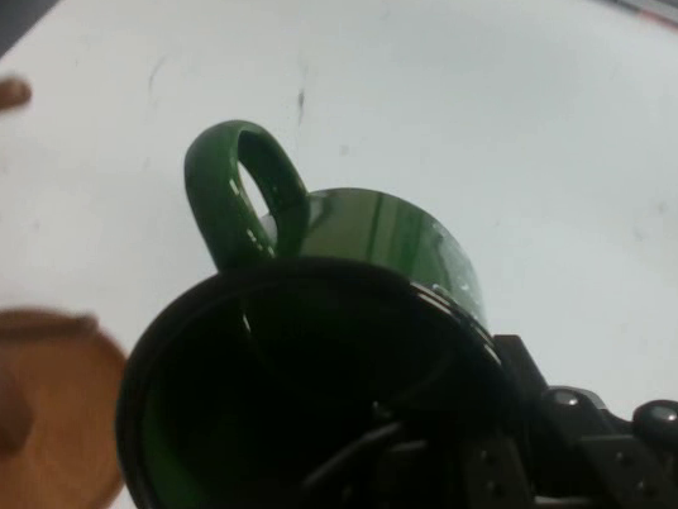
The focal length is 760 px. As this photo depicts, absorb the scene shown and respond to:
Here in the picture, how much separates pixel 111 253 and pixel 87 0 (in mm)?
258

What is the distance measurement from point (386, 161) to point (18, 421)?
328 mm

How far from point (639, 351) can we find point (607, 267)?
71 mm

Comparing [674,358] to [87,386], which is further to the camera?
[674,358]

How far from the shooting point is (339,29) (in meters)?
0.689

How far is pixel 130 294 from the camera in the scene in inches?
20.44

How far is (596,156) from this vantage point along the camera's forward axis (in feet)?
2.136

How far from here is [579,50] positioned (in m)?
0.722

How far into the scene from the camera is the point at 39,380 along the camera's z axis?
0.464 metres

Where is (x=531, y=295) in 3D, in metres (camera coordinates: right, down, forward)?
(0.143, 0.031, 0.565)

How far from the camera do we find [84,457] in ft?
1.471

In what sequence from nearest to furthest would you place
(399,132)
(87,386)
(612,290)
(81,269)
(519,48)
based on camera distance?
(87,386)
(81,269)
(612,290)
(399,132)
(519,48)

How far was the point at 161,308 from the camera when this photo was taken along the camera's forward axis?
20.36 inches

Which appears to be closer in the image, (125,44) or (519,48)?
(125,44)

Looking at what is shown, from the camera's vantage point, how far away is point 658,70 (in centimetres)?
72.3

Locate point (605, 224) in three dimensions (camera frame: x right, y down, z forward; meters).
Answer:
(0.214, -0.024, 0.611)

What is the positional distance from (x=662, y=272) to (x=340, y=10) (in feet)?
1.189

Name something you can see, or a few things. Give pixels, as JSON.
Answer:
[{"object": "green mug", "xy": [333, 353]}]
